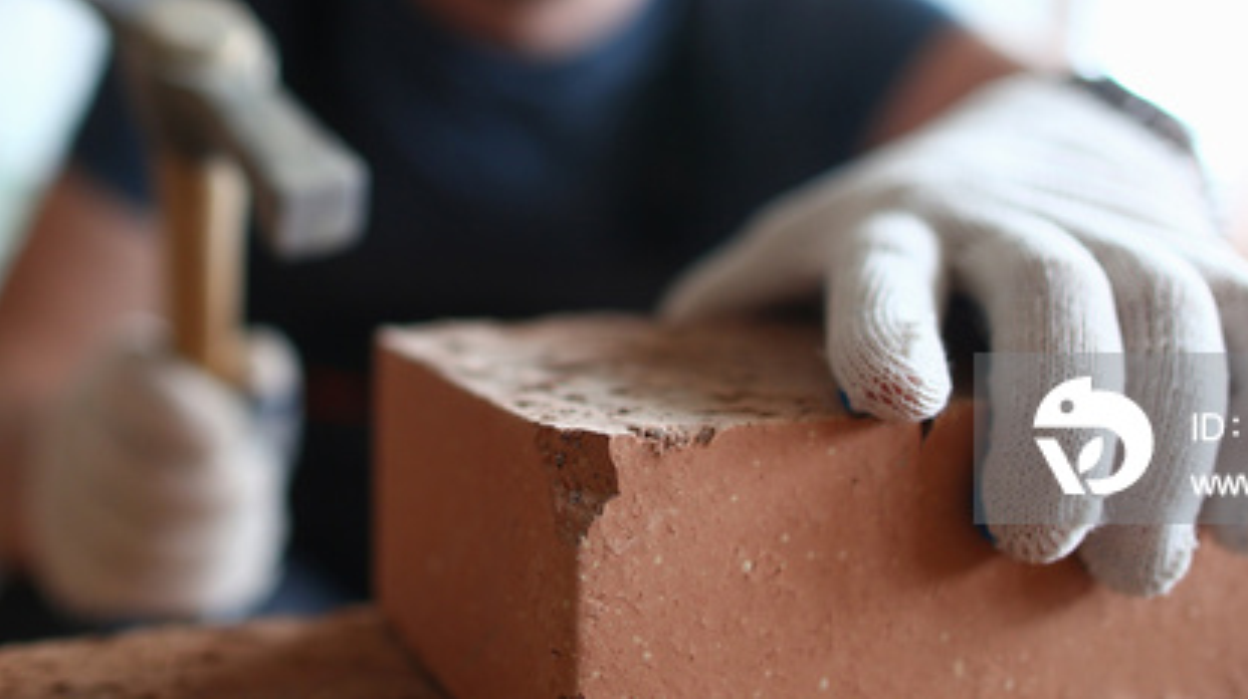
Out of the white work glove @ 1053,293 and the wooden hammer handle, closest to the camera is the white work glove.
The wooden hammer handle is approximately 29 millimetres in width.
